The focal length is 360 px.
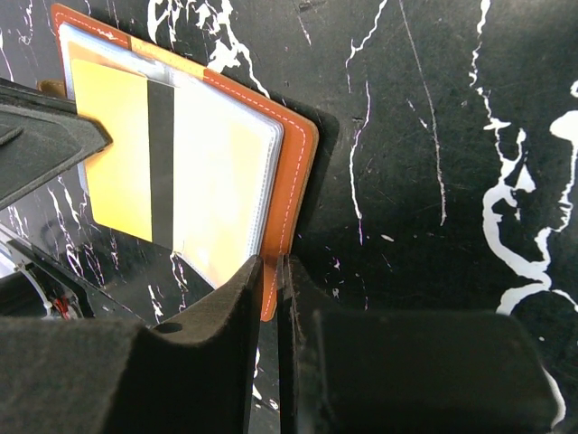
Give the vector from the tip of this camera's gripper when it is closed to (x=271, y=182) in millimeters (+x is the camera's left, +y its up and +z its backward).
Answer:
(-1, 31, 18)

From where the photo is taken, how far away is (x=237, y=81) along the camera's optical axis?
0.435ft

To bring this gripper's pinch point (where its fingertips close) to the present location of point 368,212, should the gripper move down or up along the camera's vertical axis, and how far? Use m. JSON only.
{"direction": "up", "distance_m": 0.020}

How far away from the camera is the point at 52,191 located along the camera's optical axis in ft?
0.971

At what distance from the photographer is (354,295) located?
0.452ft

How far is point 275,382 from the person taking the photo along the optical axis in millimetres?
198

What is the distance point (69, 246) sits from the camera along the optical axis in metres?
0.326

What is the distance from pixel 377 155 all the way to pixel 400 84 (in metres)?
0.022

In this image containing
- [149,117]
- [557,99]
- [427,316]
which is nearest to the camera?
[427,316]

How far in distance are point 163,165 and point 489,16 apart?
0.434 ft

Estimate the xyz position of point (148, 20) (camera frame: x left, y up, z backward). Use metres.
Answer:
(0.060, 0.085, -0.149)

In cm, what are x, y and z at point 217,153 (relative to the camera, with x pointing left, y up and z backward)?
(2.8, 2.6, -14.0)

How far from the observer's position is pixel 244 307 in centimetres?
9.7

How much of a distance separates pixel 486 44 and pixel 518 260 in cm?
5.7

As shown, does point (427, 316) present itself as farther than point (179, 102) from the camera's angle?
No

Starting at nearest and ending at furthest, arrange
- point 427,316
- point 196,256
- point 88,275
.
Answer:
point 427,316 < point 196,256 < point 88,275

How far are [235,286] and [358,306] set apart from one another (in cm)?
5.5

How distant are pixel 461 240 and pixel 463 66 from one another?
0.048 meters

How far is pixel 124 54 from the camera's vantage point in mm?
149

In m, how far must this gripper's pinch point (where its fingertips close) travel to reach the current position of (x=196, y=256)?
0.046

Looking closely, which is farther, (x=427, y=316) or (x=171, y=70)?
(x=171, y=70)

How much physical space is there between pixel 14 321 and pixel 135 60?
0.141 metres

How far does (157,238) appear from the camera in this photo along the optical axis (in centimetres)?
18.8

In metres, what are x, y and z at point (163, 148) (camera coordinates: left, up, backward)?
(0.056, 0.032, -0.156)

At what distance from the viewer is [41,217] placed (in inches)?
13.52

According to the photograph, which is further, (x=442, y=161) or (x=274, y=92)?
(x=274, y=92)

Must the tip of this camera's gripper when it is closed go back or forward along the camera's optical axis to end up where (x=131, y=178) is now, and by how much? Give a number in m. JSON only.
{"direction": "forward", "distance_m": 0.023}
